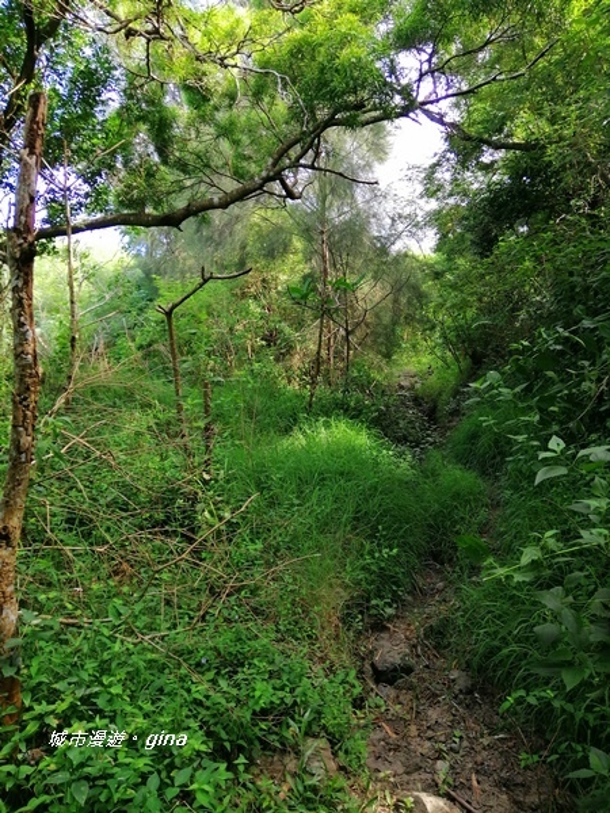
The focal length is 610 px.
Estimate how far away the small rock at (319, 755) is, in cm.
225.0
